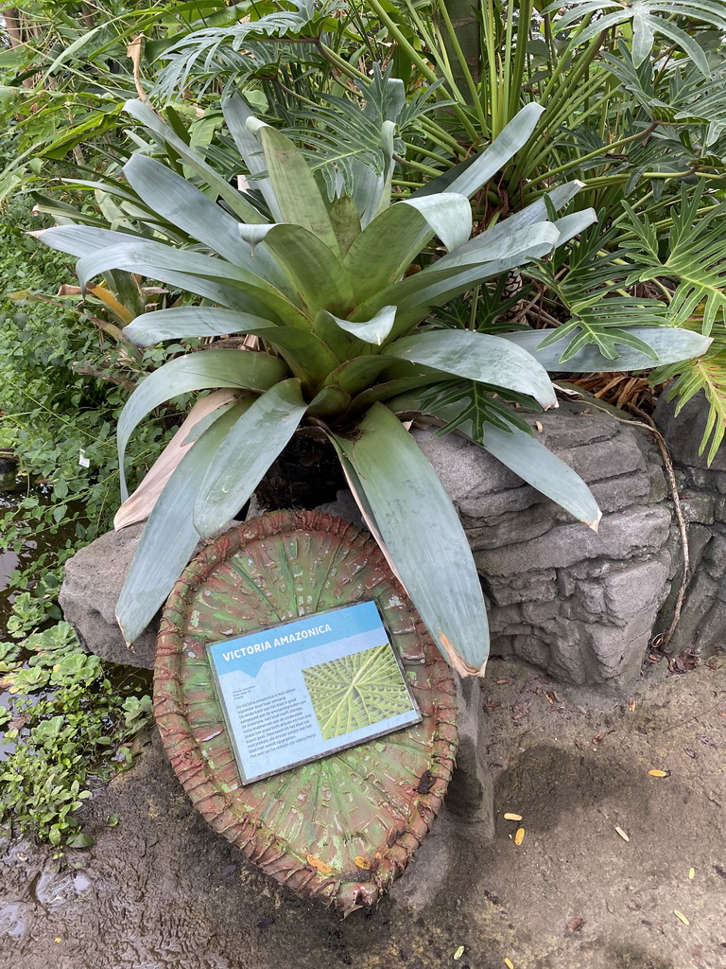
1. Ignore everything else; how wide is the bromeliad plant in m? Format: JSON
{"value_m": 1.03}
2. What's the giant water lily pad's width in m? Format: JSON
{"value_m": 0.42}
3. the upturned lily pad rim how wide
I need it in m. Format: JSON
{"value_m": 0.42}
